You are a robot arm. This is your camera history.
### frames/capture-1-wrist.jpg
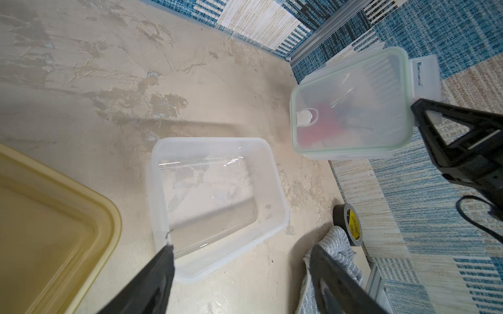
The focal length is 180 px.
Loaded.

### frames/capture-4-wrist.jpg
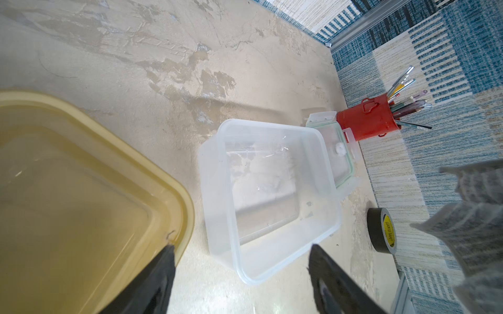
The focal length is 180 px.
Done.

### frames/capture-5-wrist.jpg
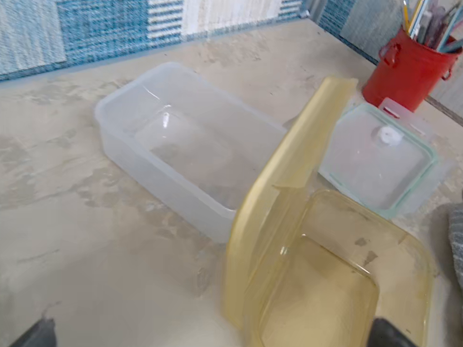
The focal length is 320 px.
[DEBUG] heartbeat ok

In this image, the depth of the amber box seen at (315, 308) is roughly 11.7 inches.
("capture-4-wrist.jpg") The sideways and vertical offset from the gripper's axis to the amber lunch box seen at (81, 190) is 5.0 inches to the left and 0.0 inches up.
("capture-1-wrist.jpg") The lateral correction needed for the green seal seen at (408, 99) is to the right.
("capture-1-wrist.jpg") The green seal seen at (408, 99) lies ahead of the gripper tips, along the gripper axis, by 7.3 inches.
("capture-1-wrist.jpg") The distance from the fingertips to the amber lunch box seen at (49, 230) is 7.3 inches.
